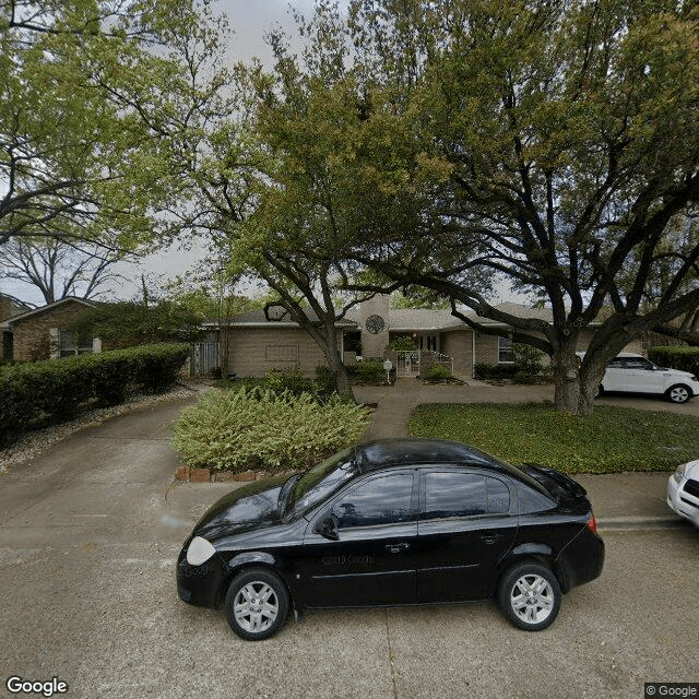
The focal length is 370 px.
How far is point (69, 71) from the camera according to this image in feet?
25.2

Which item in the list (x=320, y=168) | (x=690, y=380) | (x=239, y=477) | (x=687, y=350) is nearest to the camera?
(x=239, y=477)

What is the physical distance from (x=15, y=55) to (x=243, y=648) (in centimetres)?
1495

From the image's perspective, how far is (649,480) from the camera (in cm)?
593

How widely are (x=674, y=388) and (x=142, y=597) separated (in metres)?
15.4

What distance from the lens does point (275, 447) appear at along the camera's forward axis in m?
6.00

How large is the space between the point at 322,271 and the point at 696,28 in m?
7.79

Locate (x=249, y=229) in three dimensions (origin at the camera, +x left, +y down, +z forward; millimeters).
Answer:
(2137, -2557, 7961)

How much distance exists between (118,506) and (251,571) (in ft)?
10.9

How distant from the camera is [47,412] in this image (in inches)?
320

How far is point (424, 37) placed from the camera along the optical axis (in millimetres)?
6770

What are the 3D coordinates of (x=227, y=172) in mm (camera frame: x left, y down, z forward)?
(2575, -3753, 7875)

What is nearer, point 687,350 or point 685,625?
point 685,625

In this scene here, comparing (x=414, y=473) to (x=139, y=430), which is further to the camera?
(x=139, y=430)

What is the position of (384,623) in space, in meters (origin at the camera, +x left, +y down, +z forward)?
(-0.30, 2.29, 3.11)

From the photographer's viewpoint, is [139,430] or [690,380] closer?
[139,430]

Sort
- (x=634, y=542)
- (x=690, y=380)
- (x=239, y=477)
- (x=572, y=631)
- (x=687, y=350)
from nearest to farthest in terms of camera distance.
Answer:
(x=572, y=631) → (x=634, y=542) → (x=239, y=477) → (x=690, y=380) → (x=687, y=350)

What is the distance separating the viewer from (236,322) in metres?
18.3

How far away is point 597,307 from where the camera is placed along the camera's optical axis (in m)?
9.35

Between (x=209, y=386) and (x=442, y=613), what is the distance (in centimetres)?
1383

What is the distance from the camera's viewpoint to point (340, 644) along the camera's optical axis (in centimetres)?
288

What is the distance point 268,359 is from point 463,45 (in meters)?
15.0

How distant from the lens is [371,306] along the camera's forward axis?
73.0 feet
